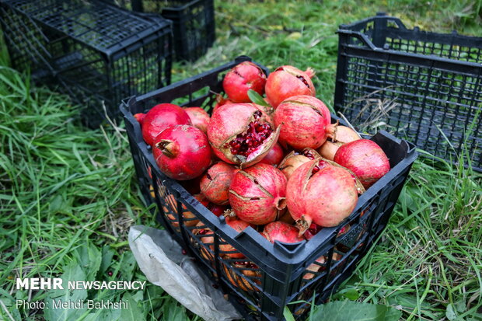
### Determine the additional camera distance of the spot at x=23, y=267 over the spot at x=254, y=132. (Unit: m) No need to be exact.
0.13 m

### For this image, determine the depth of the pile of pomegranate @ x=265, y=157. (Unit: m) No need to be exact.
0.85 m

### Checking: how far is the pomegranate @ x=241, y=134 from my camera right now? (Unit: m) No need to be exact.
0.80 m

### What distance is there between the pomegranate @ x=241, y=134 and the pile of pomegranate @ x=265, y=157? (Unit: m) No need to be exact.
0.07 m

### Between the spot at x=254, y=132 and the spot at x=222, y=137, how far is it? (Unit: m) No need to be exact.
0.05 m

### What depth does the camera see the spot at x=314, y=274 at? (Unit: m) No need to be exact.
0.77 m

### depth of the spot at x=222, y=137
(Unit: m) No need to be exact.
0.80 m

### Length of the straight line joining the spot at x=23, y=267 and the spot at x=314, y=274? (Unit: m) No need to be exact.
0.49 m

